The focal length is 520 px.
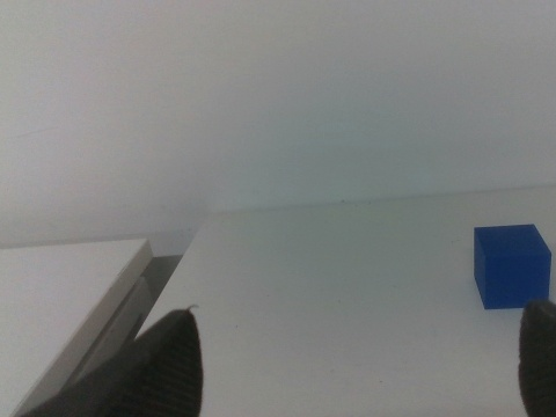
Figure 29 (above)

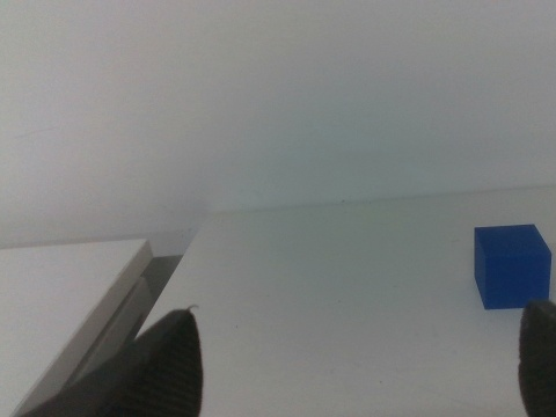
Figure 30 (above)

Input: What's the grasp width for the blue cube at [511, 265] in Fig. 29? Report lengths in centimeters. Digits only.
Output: 5.8
